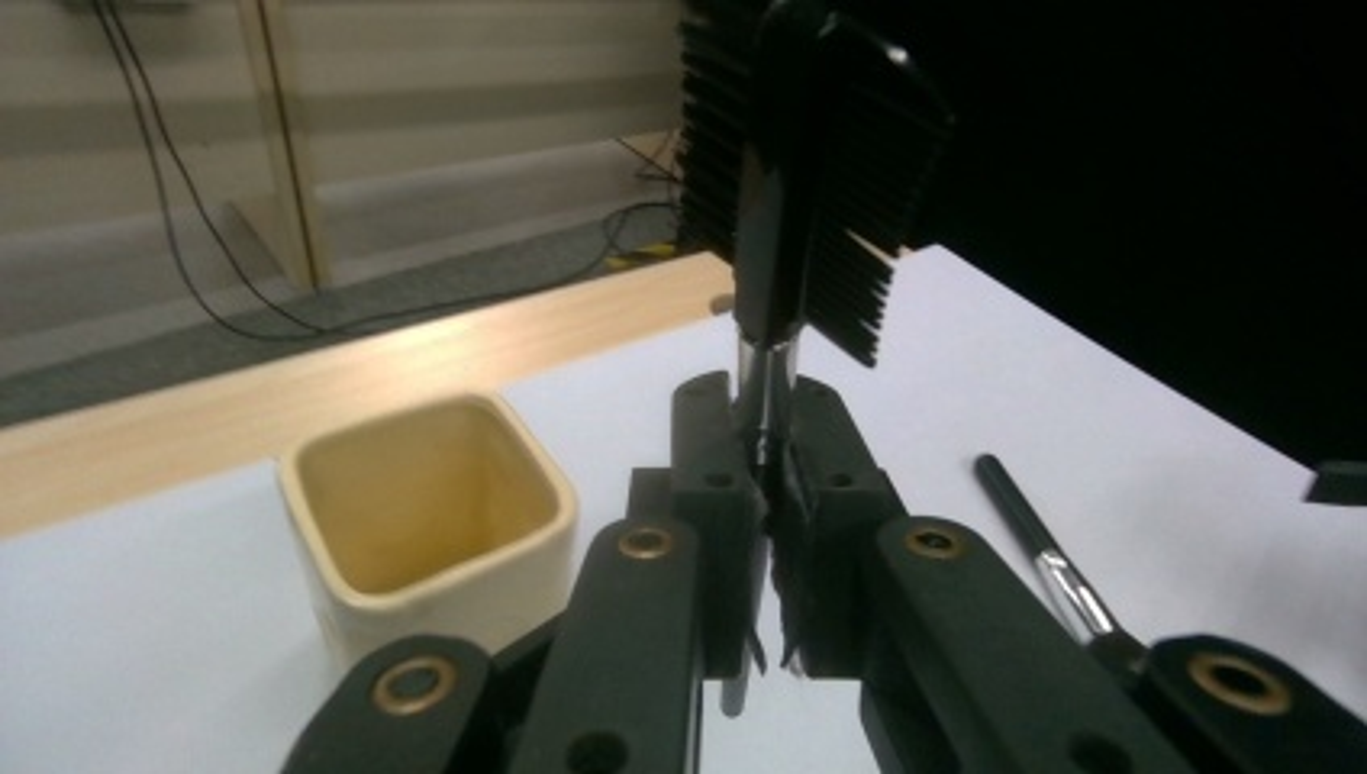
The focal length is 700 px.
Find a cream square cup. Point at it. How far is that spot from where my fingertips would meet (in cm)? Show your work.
Where the fingertips would meet: at (744, 433), depth ≈ 11.4 cm
Cream square cup: at (430, 495), depth ≈ 28.5 cm
Ahead = object depth - fingertip depth = 28.5 - 11.4 = 17.1 cm
Right of the fingertips ≈ -11.3 cm
Down from the fingertips ≈ 3.6 cm
Total distance = √(ahead² + right² + down²) = √(17.1² + (-11.3)² + 3.6²) = 20.8 cm
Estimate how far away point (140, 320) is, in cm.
130.5
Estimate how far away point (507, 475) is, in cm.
28.0
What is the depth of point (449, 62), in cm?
139.2
